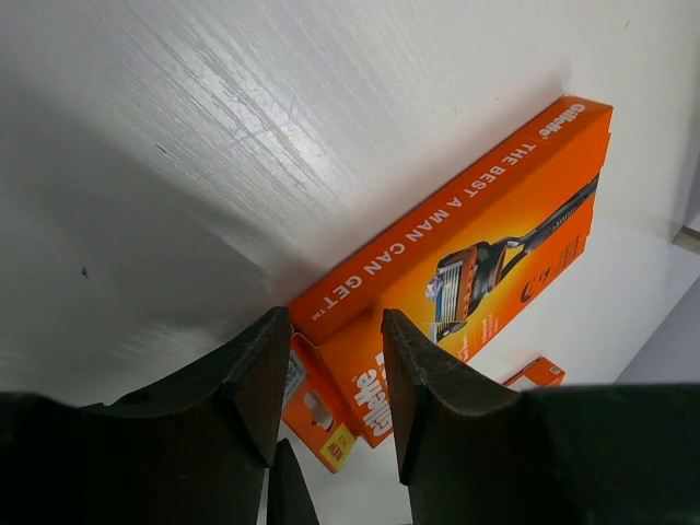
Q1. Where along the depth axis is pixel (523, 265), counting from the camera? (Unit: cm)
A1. Roughly 21.2 cm.

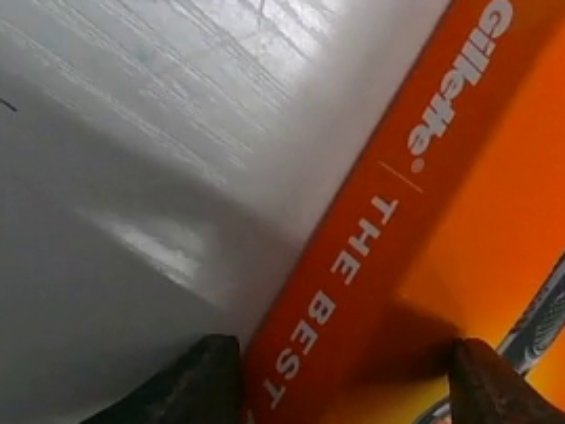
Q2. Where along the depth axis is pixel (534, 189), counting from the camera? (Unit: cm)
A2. Roughly 13.5 cm.

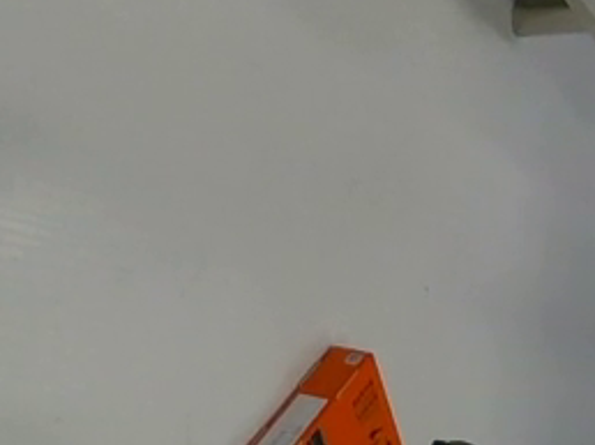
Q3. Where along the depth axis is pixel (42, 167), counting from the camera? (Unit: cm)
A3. Roughly 30.9 cm.

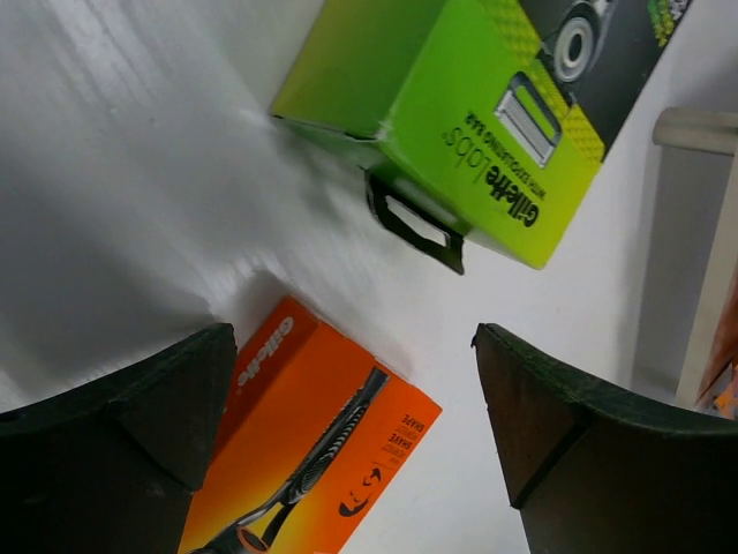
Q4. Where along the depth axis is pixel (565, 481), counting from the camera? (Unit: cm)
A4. Roughly 8.4 cm.

